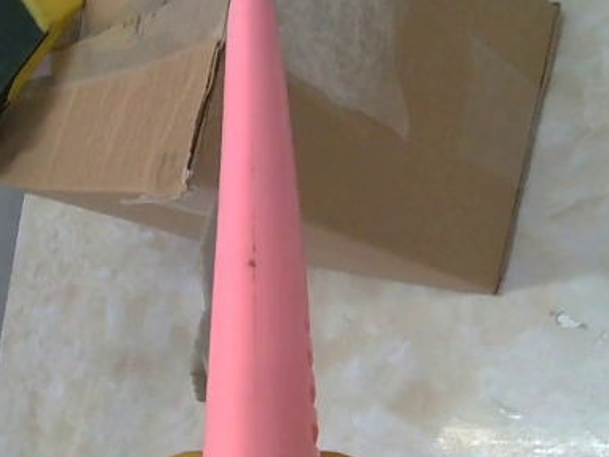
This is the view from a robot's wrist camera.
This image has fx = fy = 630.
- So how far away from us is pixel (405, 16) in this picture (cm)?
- 22.0 centimeters
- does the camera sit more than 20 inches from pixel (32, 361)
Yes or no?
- yes
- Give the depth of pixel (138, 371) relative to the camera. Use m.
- 0.463 meters
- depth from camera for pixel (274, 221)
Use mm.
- 92 millimeters
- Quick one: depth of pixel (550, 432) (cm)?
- 25.0 centimeters
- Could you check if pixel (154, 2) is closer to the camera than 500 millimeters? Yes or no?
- yes
